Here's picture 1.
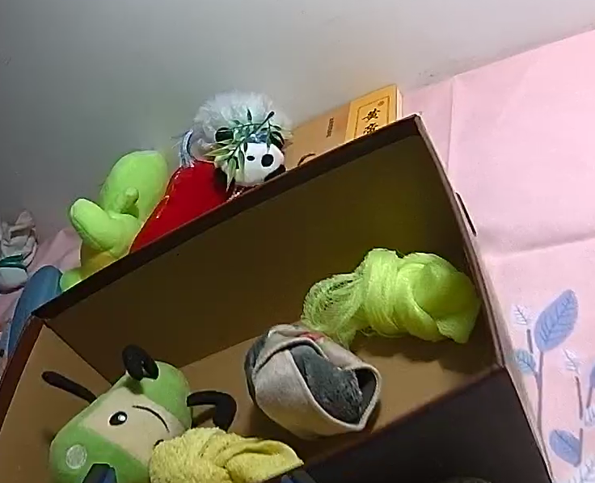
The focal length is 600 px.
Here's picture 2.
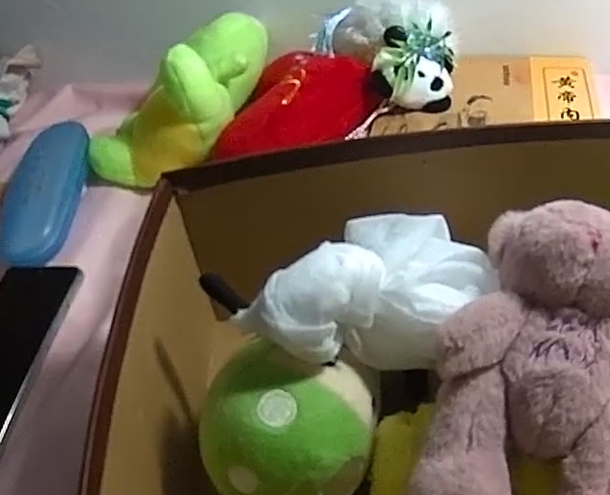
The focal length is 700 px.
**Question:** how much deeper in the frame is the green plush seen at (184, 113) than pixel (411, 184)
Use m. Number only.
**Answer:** 0.164

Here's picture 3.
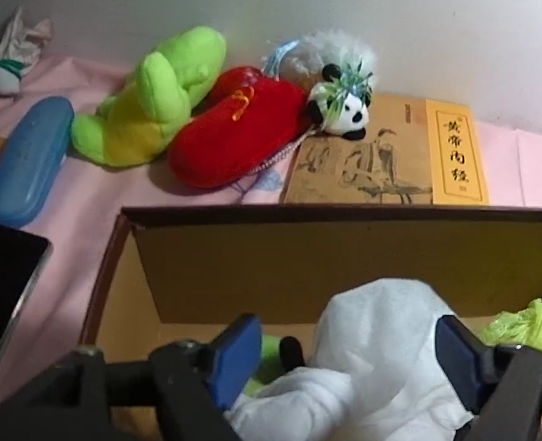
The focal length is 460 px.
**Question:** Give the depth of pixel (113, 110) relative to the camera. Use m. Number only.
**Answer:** 0.424

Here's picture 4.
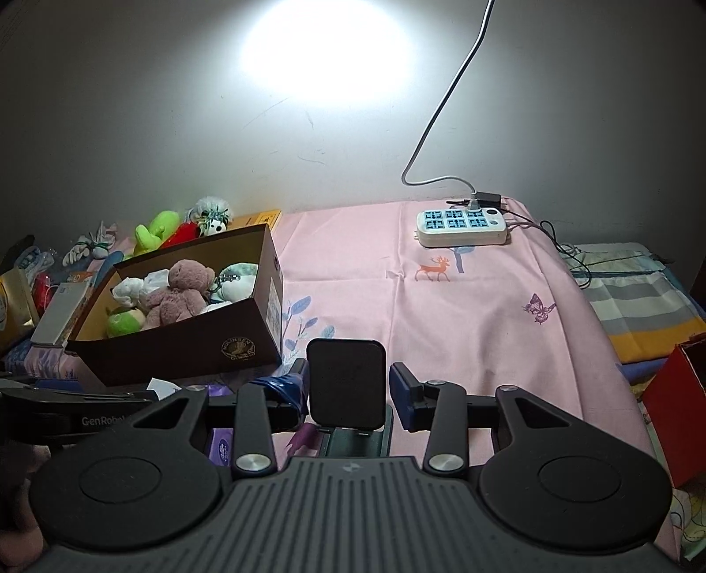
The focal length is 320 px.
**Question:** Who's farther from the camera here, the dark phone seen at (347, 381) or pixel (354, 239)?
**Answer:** pixel (354, 239)

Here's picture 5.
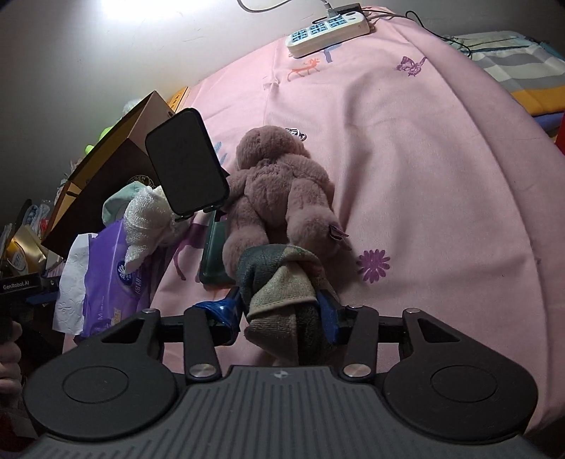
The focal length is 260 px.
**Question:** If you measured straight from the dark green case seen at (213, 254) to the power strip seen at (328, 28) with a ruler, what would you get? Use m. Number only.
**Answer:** 0.464

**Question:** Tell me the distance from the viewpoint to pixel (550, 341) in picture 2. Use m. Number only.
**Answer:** 0.259

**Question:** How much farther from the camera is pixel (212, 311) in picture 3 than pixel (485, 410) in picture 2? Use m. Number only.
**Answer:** 0.042

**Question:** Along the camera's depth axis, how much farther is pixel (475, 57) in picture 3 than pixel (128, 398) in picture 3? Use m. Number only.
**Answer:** 0.352

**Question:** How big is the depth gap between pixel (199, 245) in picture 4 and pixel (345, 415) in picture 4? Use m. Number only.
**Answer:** 0.242

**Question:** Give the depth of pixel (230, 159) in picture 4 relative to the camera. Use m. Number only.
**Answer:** 0.717

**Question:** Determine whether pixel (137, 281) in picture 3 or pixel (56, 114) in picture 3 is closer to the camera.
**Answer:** pixel (137, 281) in picture 3

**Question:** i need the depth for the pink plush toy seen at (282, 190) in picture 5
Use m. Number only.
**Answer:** 0.217

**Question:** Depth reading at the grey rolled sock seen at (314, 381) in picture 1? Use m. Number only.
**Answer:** 0.319

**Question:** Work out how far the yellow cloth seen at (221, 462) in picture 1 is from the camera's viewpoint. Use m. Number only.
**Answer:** 0.327

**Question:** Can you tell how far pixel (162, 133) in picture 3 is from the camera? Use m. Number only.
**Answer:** 0.406

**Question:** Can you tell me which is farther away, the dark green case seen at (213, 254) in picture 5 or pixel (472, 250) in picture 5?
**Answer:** dark green case seen at (213, 254) in picture 5

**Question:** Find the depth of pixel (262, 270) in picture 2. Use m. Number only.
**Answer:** 0.398

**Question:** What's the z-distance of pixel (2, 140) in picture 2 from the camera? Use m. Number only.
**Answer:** 0.693

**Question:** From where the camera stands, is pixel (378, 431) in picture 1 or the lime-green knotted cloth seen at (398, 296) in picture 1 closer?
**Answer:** pixel (378, 431) in picture 1

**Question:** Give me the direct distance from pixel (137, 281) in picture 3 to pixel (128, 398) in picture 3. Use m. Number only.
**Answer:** 0.164

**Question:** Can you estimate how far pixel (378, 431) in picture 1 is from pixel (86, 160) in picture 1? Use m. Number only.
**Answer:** 0.672

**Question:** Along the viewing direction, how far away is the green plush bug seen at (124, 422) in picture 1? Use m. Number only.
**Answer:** 0.354

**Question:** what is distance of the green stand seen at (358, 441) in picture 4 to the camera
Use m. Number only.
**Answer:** 0.322

